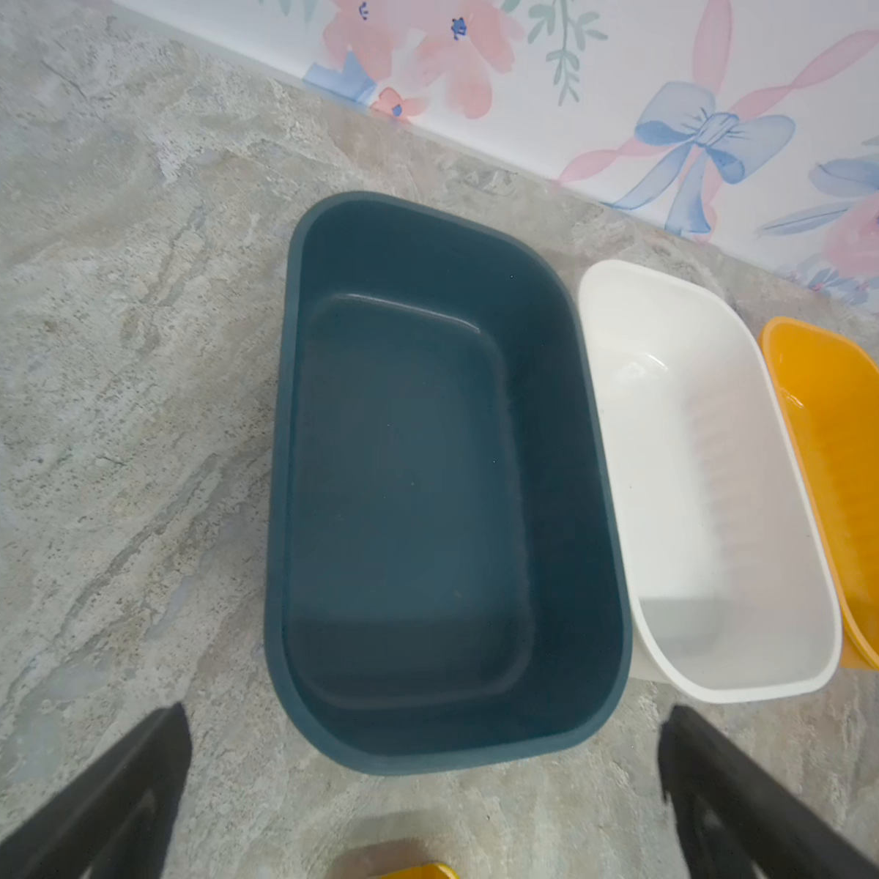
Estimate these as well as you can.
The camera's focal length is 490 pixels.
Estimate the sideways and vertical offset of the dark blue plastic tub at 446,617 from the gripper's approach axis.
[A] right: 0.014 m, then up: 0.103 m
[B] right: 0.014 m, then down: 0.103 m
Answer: B
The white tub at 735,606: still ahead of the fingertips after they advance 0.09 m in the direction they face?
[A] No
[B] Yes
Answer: B
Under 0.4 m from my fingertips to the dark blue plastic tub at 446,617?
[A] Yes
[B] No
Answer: A
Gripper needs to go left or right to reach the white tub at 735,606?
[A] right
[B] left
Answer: A
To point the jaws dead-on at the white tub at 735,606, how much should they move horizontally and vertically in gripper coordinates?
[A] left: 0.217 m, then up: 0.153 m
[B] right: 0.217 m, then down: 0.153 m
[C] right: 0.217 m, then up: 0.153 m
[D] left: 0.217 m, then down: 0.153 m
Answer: B
